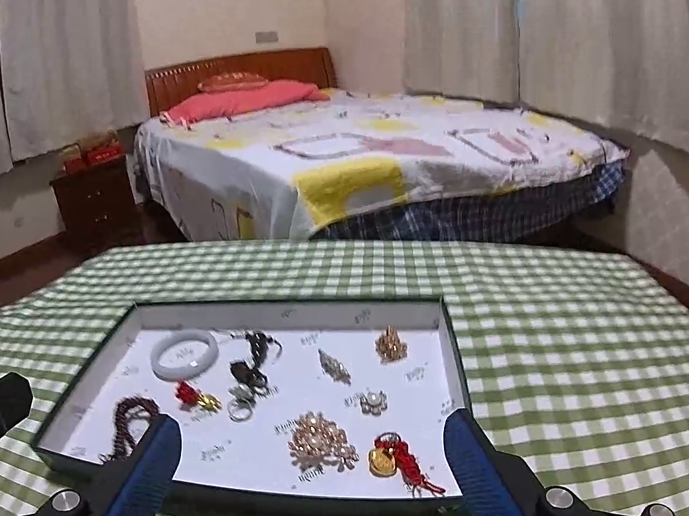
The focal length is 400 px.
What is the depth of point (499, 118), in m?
1.282
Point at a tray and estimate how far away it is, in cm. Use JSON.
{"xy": [281, 502], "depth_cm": 21.9}
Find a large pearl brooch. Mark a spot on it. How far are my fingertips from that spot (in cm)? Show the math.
Where the fingertips would meet: at (316, 425), depth ≈ 12.9 cm
Large pearl brooch: at (321, 441), depth ≈ 28.6 cm
Forward = object depth - fingertip depth = 28.6 - 12.9 = 15.7 cm
Right of the fingertips ≈ 0.5 cm
Down from the fingertips ≈ 5.7 cm
Straight-line distance = √(forward² + right² + down²) = √(15.7² + 0.5² + 5.7²) = 16.7 cm
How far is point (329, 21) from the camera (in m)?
2.375
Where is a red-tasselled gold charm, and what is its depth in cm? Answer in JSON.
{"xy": [393, 451], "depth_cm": 26.1}
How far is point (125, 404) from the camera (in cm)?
33.1
